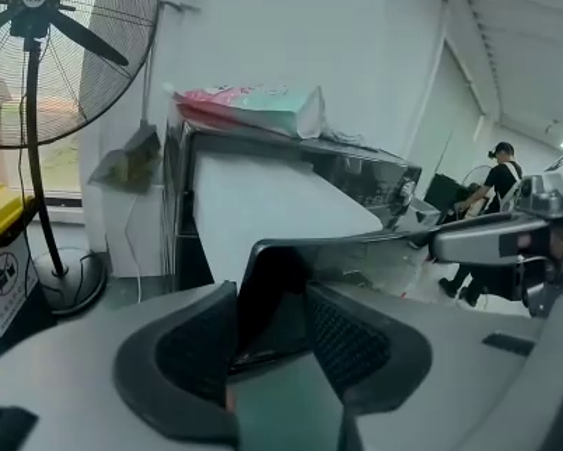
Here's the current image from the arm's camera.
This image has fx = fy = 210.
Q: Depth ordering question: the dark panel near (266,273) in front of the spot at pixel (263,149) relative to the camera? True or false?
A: true
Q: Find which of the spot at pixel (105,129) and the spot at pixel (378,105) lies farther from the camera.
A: The spot at pixel (378,105) lies farther out.
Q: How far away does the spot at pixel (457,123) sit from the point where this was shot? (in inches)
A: It's roughly 99.3 in from the lens.
